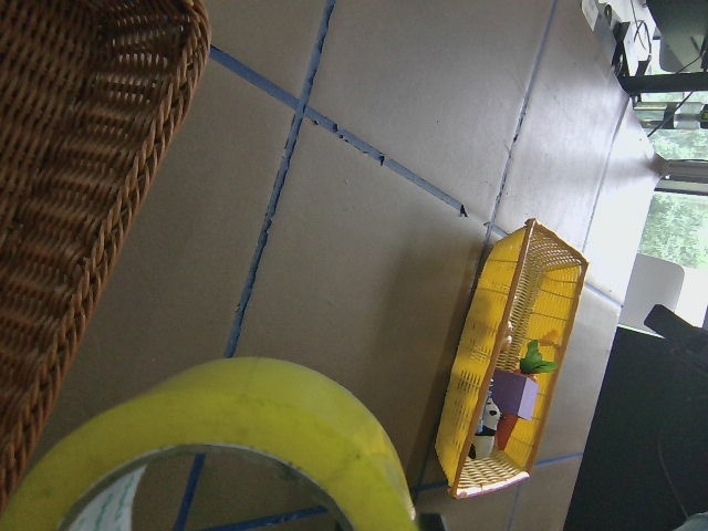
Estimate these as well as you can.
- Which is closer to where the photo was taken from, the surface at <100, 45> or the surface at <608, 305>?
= surface at <100, 45>
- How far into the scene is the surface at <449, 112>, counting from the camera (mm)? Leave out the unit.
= 633
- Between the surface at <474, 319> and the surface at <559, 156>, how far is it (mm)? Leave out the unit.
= 361
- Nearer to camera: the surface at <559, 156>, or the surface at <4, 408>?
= surface at <4, 408>
